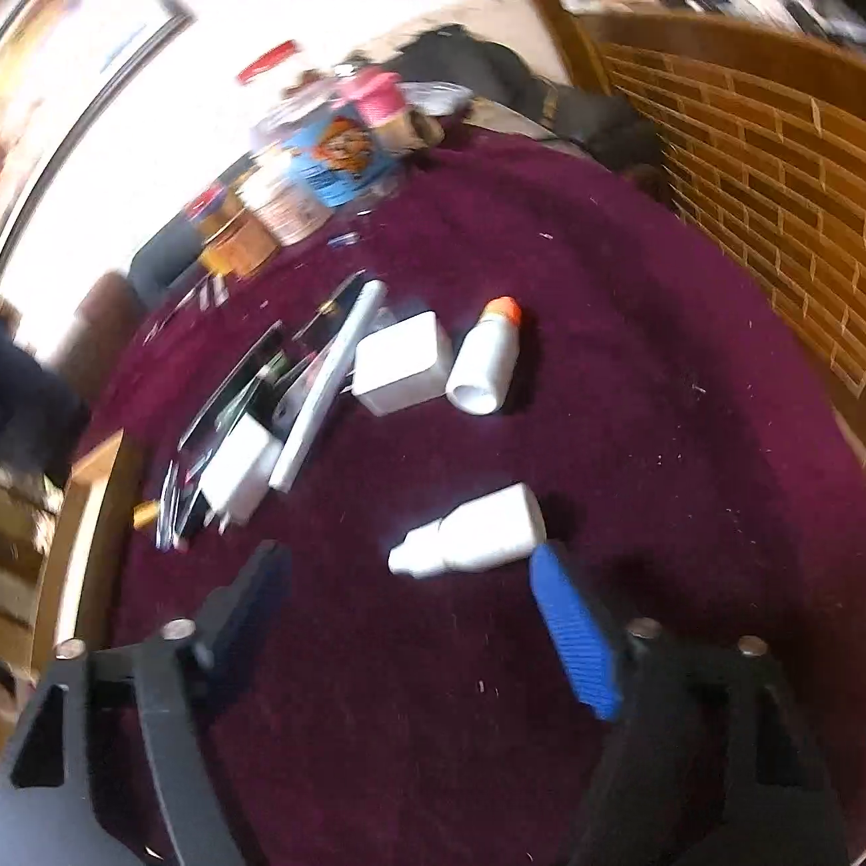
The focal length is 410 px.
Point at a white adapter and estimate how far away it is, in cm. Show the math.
Location: (401, 364)
Edges: (350, 387), (452, 346)
Apparent size = √((452 - 350)² + (387 - 346)²) = 110 px
True size ≈ 6.0 cm
Depth = focal length × true size / apparent size = 410 × 6.0 / 110 = 22.4 cm
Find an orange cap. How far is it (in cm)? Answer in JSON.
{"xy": [503, 310], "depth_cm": 20.5}
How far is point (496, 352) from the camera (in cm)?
18.7
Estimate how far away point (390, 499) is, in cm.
20.1
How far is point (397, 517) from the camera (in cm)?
19.4
